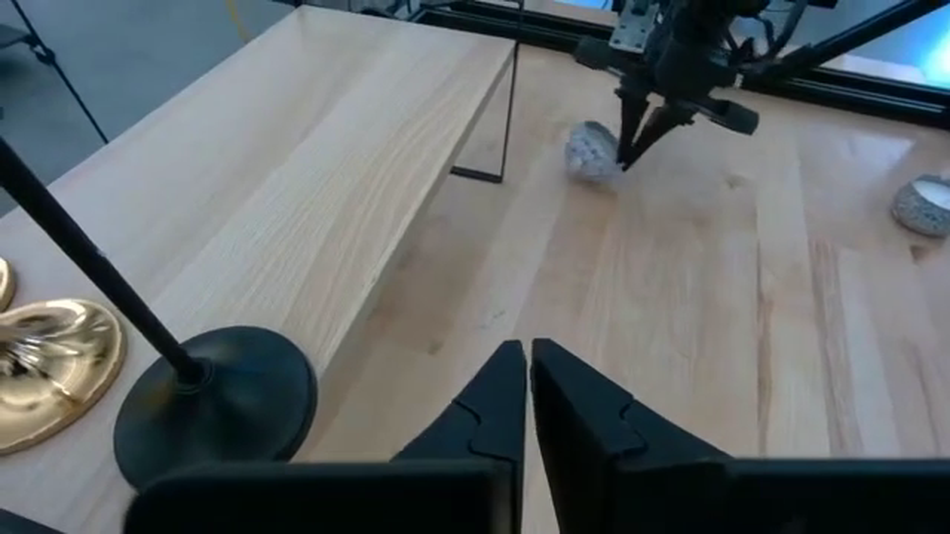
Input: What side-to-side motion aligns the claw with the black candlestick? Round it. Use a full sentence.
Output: Seen from the wrist camera, the black candlestick is offset from the fingertips by 10 centimetres left.
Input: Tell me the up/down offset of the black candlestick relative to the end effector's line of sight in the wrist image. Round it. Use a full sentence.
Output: In the end effector frame, the vertical misalignment between the approach axis and the black candlestick is 5 centimetres down.
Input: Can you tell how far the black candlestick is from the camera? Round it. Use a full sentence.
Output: The black candlestick appears at a camera distance of 17 centimetres.
